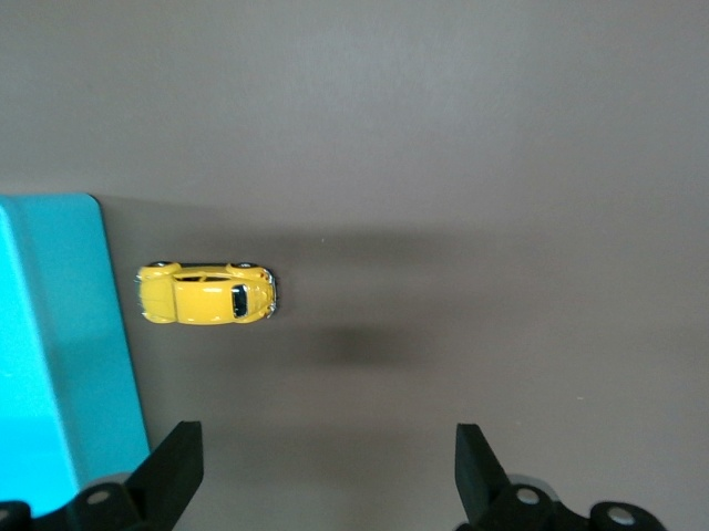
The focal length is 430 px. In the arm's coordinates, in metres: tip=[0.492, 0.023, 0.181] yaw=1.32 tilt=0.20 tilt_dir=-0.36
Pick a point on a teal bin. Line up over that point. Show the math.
Teal bin: pixel (72, 428)
Going straight down, the gripper lands at: (350, 279)
Error right in the image ~ -0.181 m
Error up in the image ~ -0.071 m
Image right, in the arm's axes = (cos(yaw), sin(yaw)) = (cos(1.32), sin(1.32)) = (0.248, 0.969)
Image up, in the arm's axes = (-sin(yaw), cos(yaw)) = (-0.969, 0.248)
Move = error right * image right + error up * image up = -0.181 * (0.248, 0.969) + (-0.071) * (-0.969, 0.248) = (0.024, -0.193) m
Goal = tip + move = (0.492, 0.023) + (0.024, -0.193) = (0.516, -0.170) m
Length of the move = sqrt(0.024**2 + (-0.193)**2) = 0.194 m
Lined up to begin with (within 0.02 m)? 0.194 >= 0.02, so no
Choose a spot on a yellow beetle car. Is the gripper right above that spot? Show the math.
Yellow beetle car: pixel (188, 293)
Going straight down, the gripper lands at: (350, 279)
Error right in the image ~ -0.118 m
Error up in the image ~ 0.001 m
Image right, in the arm's axes = (cos(yaw), sin(yaw)) = (cos(1.32), sin(1.32)) = (0.248, 0.969)
Image up, in the arm's axes = (-sin(yaw), cos(yaw)) = (-0.969, 0.248)
Move = error right * image right + error up * image up = -0.118 * (0.248, 0.969) + 0.001 * (-0.969, 0.248) = (-0.030, -0.114) m
Goal = tip + move = (0.492, 0.023) + (-0.030, -0.114) = (0.462, -0.091) m
Length of the move = sqrt((-0.030)**2 + (-0.114)**2) = 0.118 m
Lined up (within 0.02 m)? 0.118 >= 0.02, so no
